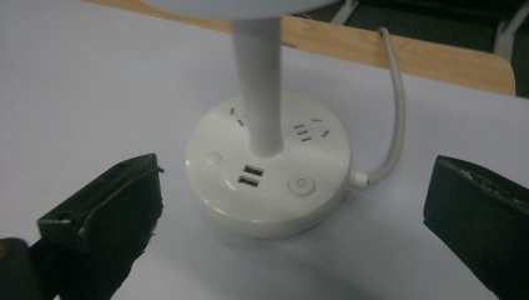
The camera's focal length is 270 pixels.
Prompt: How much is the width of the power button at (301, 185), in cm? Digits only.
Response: 1.6

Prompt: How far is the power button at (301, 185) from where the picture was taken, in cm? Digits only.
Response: 17.1

